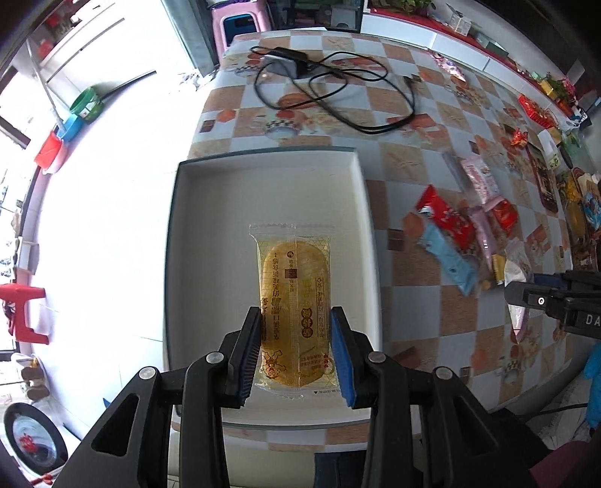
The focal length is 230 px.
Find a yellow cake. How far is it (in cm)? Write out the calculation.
Position in the image: (294, 297)
Edge pixels: (262, 310), (329, 307)
Span in the image = √((329 − 262)² + (310 − 307)²) = 67 px
Physical span ≈ 3.5 cm
Distance from the camera = focal length × physical span / span in the image = 230 × 3.5 / 67 = 12.0 cm
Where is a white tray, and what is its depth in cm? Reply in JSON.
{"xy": [263, 195], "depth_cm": 25.4}
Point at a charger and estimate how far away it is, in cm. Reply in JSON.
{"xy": [293, 64], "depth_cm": 26.6}
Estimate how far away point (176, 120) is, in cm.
97.3
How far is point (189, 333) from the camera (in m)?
0.226
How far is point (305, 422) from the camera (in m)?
0.186
